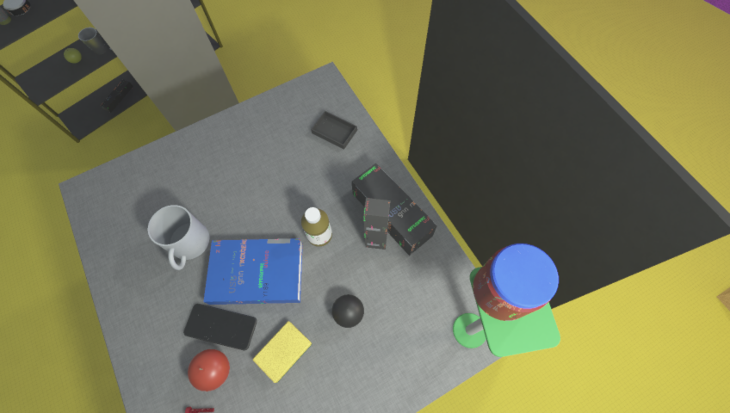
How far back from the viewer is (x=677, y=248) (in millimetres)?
811

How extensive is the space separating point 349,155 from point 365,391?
541mm

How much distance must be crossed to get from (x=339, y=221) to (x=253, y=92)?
147.0 cm

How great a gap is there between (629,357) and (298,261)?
147.7cm

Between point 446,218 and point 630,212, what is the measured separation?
3.332 ft

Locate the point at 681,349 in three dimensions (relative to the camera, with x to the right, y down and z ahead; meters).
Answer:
(1.253, 0.568, 1.634)

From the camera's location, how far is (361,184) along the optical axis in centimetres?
91.9

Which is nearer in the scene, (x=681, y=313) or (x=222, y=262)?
(x=222, y=262)

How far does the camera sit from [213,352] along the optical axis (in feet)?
2.619

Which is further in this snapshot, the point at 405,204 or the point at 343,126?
the point at 343,126

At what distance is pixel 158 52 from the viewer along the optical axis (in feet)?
4.724

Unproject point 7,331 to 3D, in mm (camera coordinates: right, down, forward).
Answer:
(-1482, 519, 1709)

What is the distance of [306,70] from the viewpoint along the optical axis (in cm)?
222.8

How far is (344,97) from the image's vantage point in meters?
1.100

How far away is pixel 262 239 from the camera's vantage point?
2.987 ft

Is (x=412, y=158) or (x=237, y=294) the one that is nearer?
(x=237, y=294)

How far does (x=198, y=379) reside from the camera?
30.22 inches
